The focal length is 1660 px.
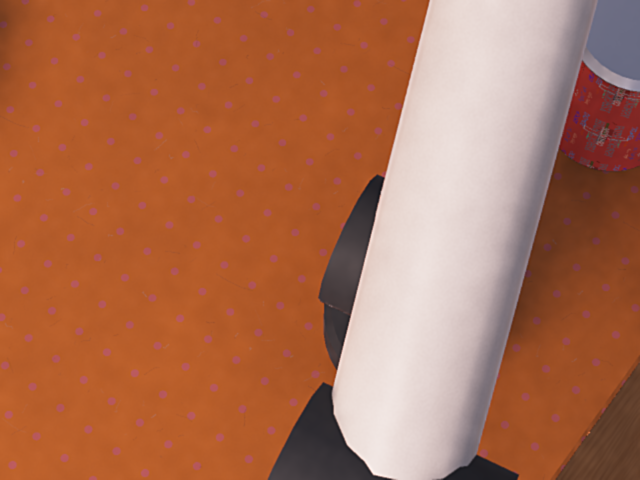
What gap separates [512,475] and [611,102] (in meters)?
0.335

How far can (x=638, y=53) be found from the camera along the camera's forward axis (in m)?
0.831

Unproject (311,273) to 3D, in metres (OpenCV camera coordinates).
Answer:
(-0.005, 0.018, 0.905)

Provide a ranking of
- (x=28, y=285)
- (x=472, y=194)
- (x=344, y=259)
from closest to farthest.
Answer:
(x=472, y=194) → (x=344, y=259) → (x=28, y=285)

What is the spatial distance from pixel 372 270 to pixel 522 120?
7.0 centimetres

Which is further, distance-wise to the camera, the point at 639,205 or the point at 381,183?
the point at 639,205

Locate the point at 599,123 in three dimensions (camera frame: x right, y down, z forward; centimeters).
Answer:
(14.7, -6.1, 87.2)

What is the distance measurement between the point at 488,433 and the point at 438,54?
0.386 metres

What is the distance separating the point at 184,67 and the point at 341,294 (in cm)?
22.3

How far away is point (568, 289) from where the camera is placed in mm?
903

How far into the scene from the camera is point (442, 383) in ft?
1.759

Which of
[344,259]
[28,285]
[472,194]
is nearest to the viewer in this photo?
[472,194]

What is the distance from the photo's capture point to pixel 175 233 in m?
0.913

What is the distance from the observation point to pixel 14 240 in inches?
35.85

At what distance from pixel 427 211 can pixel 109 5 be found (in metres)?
0.478

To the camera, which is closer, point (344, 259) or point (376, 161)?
point (344, 259)

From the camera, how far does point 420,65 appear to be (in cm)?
53.6

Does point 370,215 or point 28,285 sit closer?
point 370,215

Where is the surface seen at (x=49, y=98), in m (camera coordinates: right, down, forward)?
(-0.154, -0.080, 0.941)

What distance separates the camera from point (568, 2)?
518 mm

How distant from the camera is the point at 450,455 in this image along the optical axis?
0.544 m

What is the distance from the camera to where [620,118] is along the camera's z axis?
2.818 feet

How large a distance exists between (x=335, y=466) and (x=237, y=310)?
0.360 m
